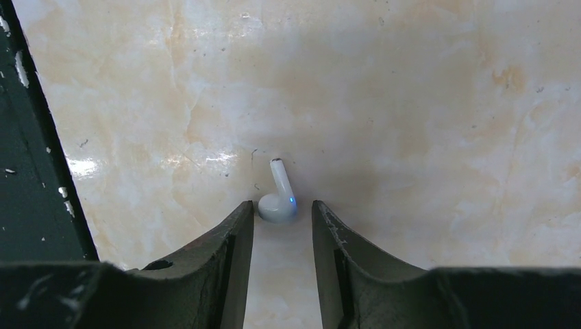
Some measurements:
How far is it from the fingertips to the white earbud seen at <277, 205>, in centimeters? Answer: 0.4
